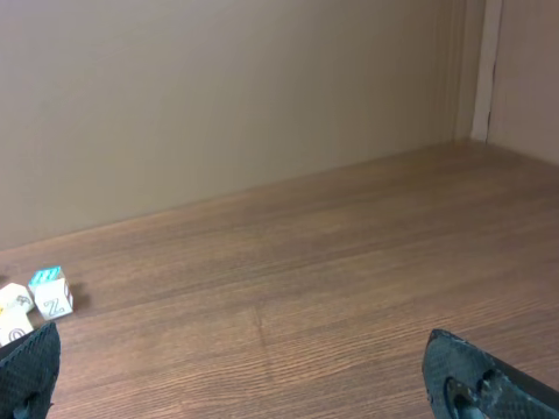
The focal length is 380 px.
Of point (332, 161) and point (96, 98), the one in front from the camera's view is point (96, 98).
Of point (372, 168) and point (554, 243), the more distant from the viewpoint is point (372, 168).
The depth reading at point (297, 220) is 52.9 centimeters.
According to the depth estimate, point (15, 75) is 47.8 centimeters from the camera.
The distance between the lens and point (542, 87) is 63.2 centimeters.
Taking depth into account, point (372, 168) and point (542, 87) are 28.4 centimeters apart.
